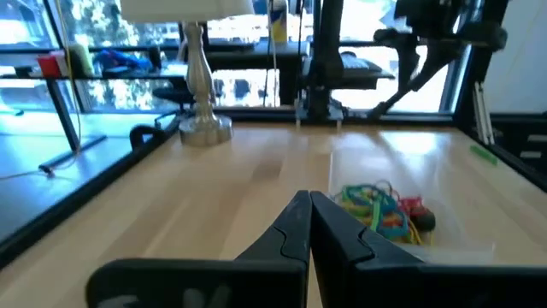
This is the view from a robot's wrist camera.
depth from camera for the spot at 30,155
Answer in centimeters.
310.1 cm
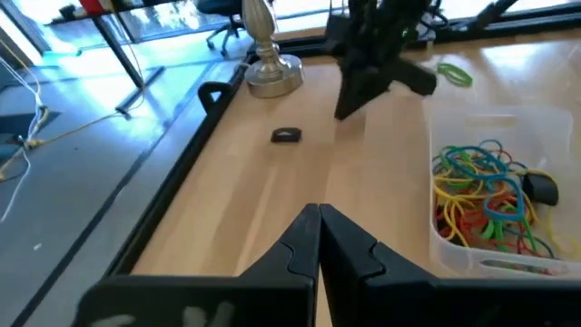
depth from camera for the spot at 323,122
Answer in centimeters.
52.0 cm
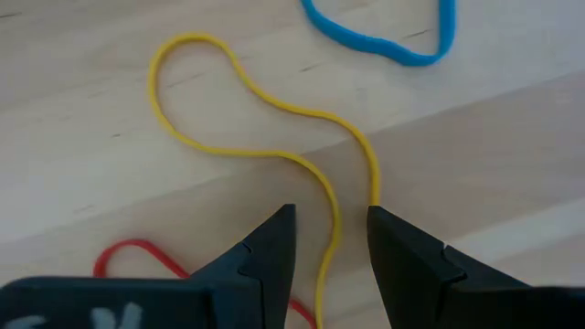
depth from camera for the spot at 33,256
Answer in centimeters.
9.9 cm
